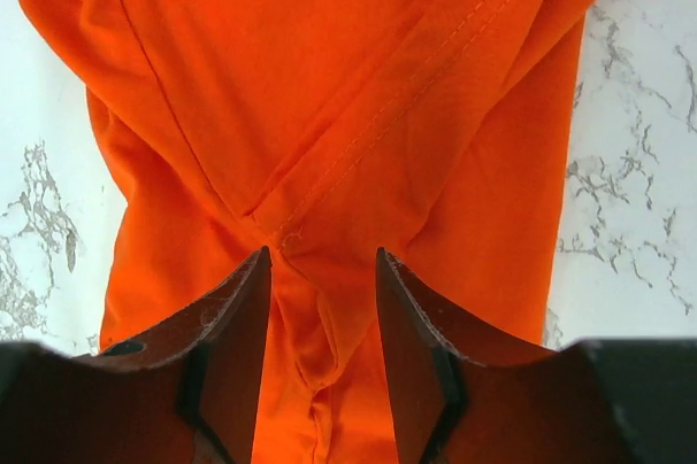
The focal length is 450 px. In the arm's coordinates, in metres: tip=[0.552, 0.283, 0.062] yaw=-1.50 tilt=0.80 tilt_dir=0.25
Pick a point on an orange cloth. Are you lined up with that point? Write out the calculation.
Orange cloth: at (326, 93)
Going straight down, the gripper lands at: (330, 251)
Gap right in the image ≈ -0.003 m
Gap up in the image ≈ 0.058 m
Image right, in the arm's axes = (cos(yaw), sin(yaw)) = (cos(-1.50), sin(-1.50)) = (0.071, -0.997)
Image up, in the arm's axes = (-sin(yaw), cos(yaw)) = (0.997, 0.071)
Move = gap right · image right + gap up · image up = -0.003 · (0.071, -0.997) + 0.058 · (0.997, 0.071) = (0.058, 0.007) m
New position = tip + move = (0.552, 0.283) + (0.058, 0.007) = (0.610, 0.290) m
Distance to move = √(0.058² + 0.007²) = 0.058 m
Lined up (within 0.02 m)? 0.058 ≥ 0.02, so no
